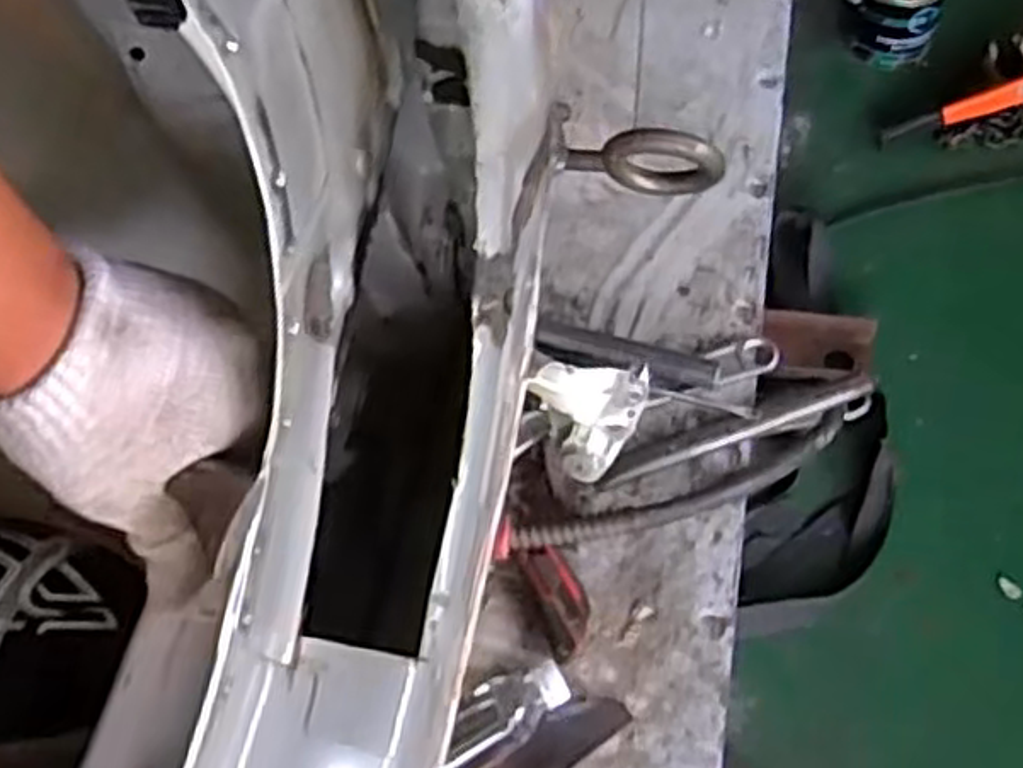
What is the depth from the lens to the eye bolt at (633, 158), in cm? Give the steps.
Edge pixels: (562, 153), (726, 168)
Real size parallel to the image plane ≈ 9.4 cm
Size in the image = √((726 − 562)² + (168 − 153)²) = 165 px
Focal length ≈ 1100 px
Depth = focal length × real size / size in the image = 1100 × 9.4 / 165 = 62.7 cm
